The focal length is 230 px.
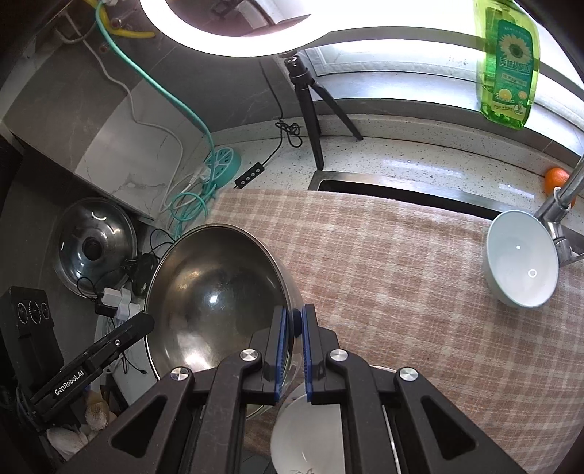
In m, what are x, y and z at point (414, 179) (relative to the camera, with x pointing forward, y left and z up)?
(0.313, -0.195, 0.119)

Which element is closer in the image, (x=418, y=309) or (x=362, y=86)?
(x=418, y=309)

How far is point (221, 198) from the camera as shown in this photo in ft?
1.42

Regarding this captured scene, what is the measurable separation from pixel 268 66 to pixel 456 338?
497 mm

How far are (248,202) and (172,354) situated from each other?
0.30 meters

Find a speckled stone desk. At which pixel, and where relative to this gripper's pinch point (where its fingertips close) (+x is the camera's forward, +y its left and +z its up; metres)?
[419,160], offset (0.189, -0.215, 0.196)

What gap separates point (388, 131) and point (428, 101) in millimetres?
103

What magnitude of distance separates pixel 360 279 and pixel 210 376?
9.11 inches

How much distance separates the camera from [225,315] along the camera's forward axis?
0.17m

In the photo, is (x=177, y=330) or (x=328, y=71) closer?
(x=177, y=330)

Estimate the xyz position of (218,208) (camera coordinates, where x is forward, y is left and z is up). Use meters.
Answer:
(0.427, 0.149, 0.089)

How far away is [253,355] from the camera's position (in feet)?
0.26

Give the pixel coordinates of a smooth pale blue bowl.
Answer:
[522, 259]

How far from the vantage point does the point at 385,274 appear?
25.9cm

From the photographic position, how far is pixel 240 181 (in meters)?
0.46

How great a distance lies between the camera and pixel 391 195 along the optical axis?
321 millimetres

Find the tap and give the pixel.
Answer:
[562, 197]

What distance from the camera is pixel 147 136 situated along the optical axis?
0.43 metres

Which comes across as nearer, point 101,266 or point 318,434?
point 318,434

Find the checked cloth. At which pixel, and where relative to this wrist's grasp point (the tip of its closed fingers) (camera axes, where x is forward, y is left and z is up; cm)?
(383, 263), offset (13.5, -11.1, 2.5)

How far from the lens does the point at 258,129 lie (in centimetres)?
47.4
